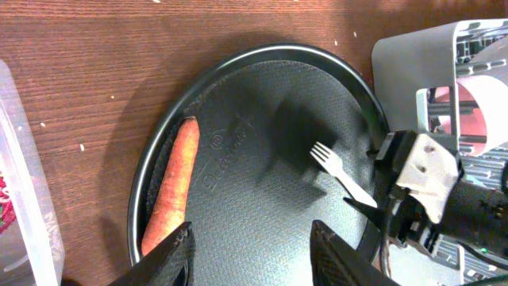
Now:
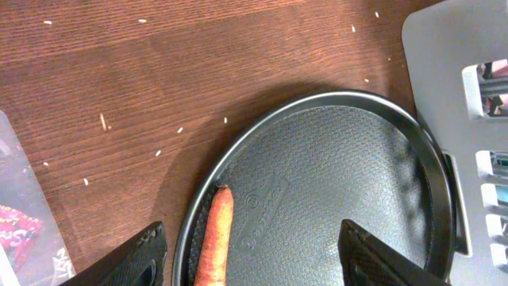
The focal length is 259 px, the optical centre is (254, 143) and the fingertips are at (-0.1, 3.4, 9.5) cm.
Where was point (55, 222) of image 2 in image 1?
[47, 184]
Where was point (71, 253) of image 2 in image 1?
[59, 218]
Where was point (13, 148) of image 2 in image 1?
[12, 103]
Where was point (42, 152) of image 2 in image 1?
[40, 113]
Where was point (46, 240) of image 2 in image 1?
[37, 201]
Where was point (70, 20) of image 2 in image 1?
out of view
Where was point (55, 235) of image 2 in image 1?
[45, 198]
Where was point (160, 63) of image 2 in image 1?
[168, 43]
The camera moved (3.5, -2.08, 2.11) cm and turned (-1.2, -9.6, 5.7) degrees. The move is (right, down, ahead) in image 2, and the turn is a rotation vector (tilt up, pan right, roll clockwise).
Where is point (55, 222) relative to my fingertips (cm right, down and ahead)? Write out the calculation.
Same point in image 1: (47, 184)
Lens distortion: small
Without the rotation = (47, 184) rotated by (1.2, 9.6, -5.7) degrees = (115, 191)
Shift in x = 115 - 55 = 60 px
Pixels from centre = 115 - 254 = -139 px
Depth = (focal length * move right - pixels from centre * move ahead) / shift = (259 * 3.5 - (-139) * 2.11) / 60 = (906.5 - (-293.29)) / 60 = 1199.79 / 60 = 20.0 cm
Right of the camera ≈ -15.6 cm
Down from the camera ≈ 6.2 cm
From the fingertips = (right, down, depth) - fingertips = (-15.6, 6.2, 20.0) - (-0.1, 3.4, 9.5) = (-15.5, 2.8, 10.5) cm
Between the fingers? no
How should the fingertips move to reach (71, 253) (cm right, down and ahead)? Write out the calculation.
Same point in image 1: (59, 218)
Lens distortion: small
Without the rotation = (59, 218) rotated by (1.2, 9.6, -5.7) degrees = (128, 220)
Shift in x = 128 - 71 = 57 px
Pixels from centre = 128 - 254 = -126 px
Depth = (focal length * move right - pixels from centre * move ahead) / shift = (259 * 3.5 - (-126) * 2.11) / 57 = (906.5 - (-265.86)) / 57 = 1172.36 / 57 = 20.6 cm
Right of the camera ≈ -14.8 cm
Down from the camera ≈ 8.8 cm
From the fingertips = (right, down, depth) - fingertips = (-14.8, 8.8, 20.6) - (-0.1, 3.4, 9.5) = (-14.7, 5.4, 11.1) cm
Between the fingers? no
